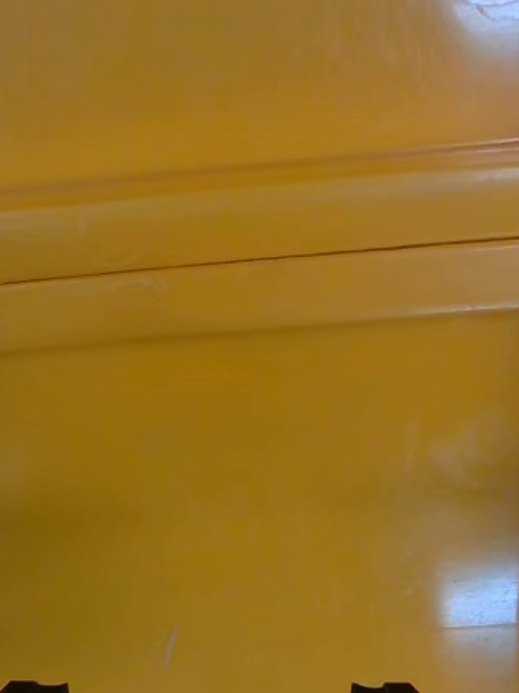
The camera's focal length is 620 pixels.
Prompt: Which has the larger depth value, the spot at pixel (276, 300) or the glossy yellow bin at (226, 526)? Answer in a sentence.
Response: I'd go with the glossy yellow bin at (226, 526).

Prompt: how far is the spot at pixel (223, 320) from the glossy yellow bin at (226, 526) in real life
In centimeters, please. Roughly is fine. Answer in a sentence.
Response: They're about 11 cm apart.

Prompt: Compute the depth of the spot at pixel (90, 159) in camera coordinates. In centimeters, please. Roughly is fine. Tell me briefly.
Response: Depth: 19 cm.

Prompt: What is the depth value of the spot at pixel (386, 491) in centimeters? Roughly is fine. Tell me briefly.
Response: 22 cm or so.

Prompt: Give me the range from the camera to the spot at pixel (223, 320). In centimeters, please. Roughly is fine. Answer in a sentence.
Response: The spot at pixel (223, 320) sits about 14 cm away.

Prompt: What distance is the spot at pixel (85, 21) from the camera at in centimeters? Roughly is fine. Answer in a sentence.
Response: The spot at pixel (85, 21) sits about 18 cm away.

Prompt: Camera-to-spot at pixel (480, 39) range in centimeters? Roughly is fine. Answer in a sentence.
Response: It's roughly 19 cm from the lens.

